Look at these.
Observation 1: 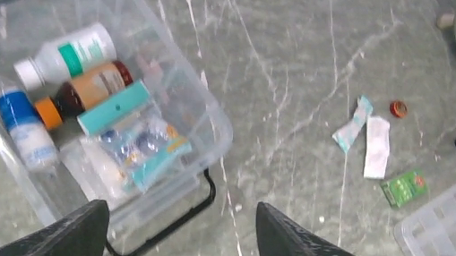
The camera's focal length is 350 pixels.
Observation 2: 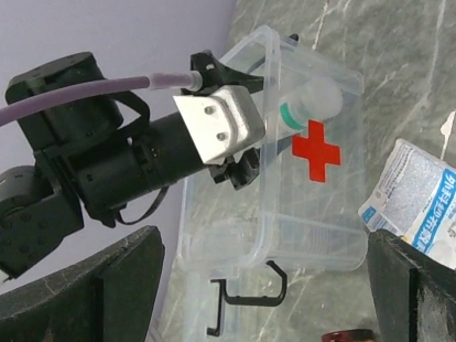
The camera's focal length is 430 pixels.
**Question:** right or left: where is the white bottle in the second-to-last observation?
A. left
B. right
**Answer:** A.

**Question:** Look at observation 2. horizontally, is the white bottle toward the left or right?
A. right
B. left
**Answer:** A.

